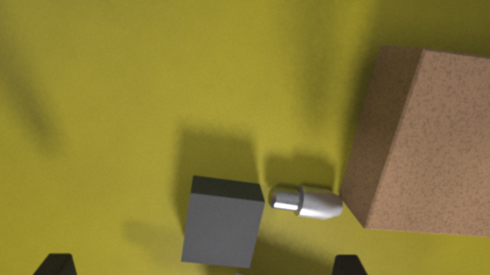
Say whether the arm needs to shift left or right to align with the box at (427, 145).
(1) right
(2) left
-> (1)
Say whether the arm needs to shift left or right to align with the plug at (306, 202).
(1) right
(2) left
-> (1)
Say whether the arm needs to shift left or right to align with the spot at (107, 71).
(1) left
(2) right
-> (1)
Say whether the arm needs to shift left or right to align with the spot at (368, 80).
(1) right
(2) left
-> (1)
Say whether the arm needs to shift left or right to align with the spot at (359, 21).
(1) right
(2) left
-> (1)
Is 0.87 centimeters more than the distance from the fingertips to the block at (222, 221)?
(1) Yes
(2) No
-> (2)
